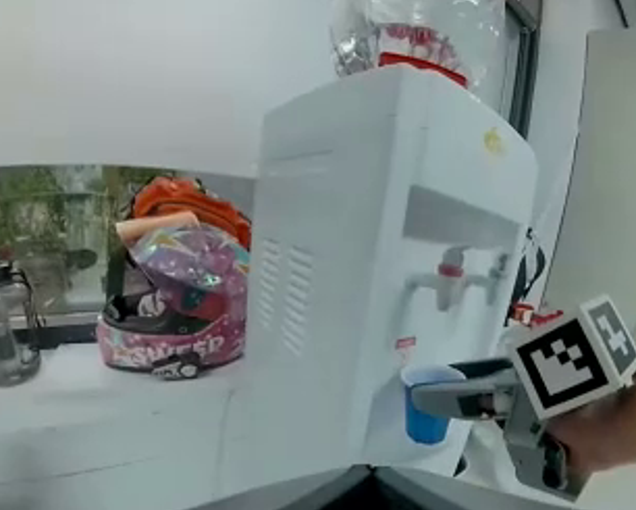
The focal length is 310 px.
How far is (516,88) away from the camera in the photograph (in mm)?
1253

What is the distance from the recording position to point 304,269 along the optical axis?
33.5cm

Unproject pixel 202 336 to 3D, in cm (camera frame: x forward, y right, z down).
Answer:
(51.2, -19.8, 13.1)

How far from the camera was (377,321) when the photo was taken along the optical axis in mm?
260

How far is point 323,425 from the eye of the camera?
30.7 centimetres

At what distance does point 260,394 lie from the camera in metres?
0.439

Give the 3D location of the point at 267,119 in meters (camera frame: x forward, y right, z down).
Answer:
(0.425, -0.070, -0.183)

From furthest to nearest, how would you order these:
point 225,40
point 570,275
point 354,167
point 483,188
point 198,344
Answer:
point 570,275 → point 225,40 → point 198,344 → point 483,188 → point 354,167

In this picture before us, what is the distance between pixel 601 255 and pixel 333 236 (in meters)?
1.265

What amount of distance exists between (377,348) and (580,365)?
0.164m

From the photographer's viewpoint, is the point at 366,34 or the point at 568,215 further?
the point at 568,215

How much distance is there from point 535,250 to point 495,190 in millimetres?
878

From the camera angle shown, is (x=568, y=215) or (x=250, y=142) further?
(x=568, y=215)

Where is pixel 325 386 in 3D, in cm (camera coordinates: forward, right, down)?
(30.3, 0.5, 13.4)

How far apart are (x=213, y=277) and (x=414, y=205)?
0.360 m

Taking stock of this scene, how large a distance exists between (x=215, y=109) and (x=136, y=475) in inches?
30.84

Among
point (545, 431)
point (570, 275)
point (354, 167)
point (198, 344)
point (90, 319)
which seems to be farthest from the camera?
point (570, 275)

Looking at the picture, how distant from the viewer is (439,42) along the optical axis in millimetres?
322

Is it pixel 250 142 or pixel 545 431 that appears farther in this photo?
pixel 250 142

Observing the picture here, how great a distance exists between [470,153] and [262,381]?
15.47 inches

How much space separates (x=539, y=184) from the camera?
3.913ft

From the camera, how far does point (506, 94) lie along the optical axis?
1.264 meters

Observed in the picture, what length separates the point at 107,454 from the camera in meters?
0.412
